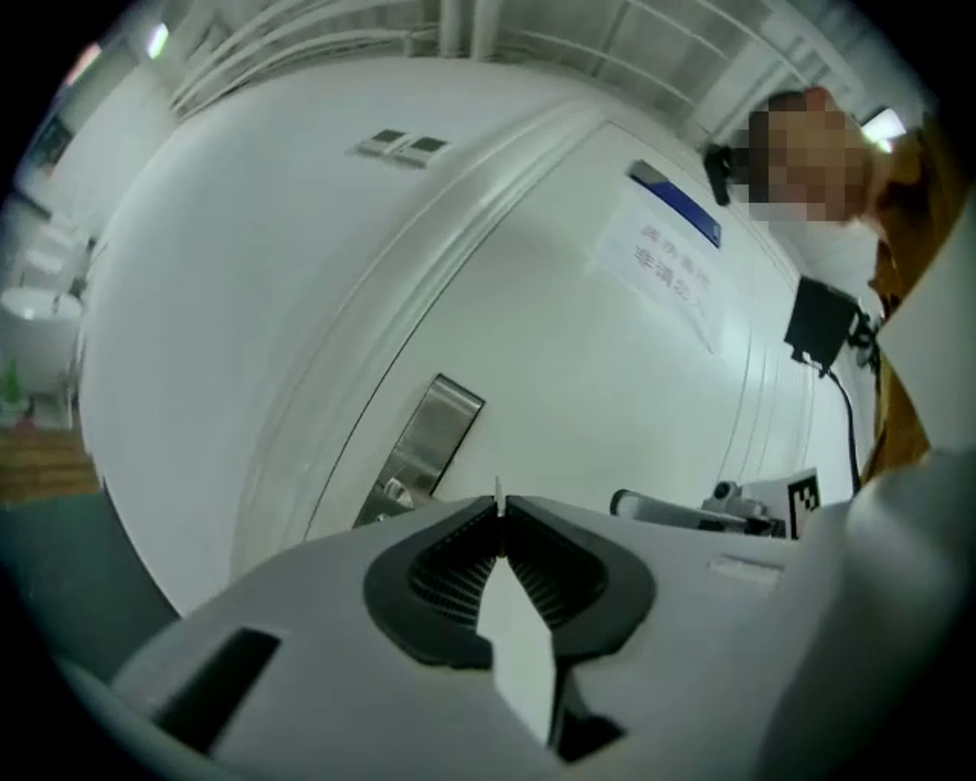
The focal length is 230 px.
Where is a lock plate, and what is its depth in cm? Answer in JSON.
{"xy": [430, 441], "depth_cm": 27.0}
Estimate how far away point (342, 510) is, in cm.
25.2
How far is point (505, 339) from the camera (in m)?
0.300
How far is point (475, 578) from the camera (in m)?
0.086
